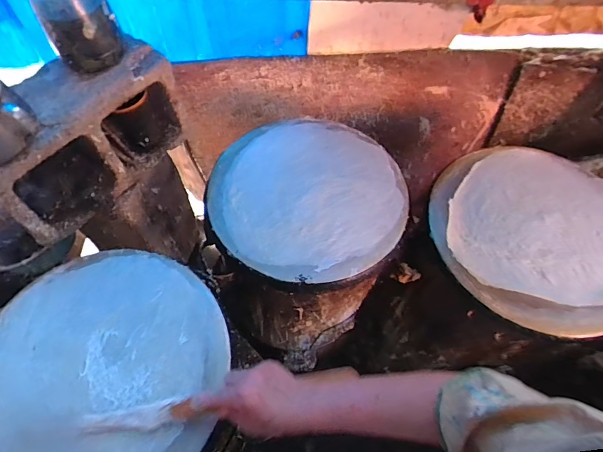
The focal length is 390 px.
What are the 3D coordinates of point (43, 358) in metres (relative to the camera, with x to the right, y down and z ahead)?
(-0.369, 0.189, 0.543)

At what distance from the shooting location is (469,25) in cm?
79.1

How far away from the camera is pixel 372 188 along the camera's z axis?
2.446ft

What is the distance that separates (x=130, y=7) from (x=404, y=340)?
99.5 centimetres

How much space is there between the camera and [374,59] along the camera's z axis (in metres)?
0.891

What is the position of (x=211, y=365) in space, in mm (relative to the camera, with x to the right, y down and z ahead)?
(-133, 204, 566)

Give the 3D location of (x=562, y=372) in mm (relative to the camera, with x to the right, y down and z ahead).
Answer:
(499, 282, 771)

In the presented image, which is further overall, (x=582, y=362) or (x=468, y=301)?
(x=582, y=362)

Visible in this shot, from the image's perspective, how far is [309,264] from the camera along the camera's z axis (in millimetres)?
664

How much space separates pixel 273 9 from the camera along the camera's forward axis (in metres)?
0.807

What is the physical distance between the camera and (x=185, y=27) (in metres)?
0.851

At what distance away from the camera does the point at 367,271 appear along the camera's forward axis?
0.676 m

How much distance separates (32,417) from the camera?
506mm

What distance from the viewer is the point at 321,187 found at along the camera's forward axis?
739mm

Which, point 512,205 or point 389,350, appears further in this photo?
point 389,350

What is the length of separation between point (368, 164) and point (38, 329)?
2.065ft

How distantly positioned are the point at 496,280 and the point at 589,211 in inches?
8.76

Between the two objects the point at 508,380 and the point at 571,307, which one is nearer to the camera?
the point at 508,380

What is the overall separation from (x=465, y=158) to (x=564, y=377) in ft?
1.529

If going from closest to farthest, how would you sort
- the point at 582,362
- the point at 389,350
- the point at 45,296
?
the point at 45,296, the point at 582,362, the point at 389,350

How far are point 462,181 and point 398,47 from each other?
0.362m

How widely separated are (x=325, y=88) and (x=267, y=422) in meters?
0.759

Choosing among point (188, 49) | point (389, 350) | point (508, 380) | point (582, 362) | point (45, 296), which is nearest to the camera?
point (508, 380)
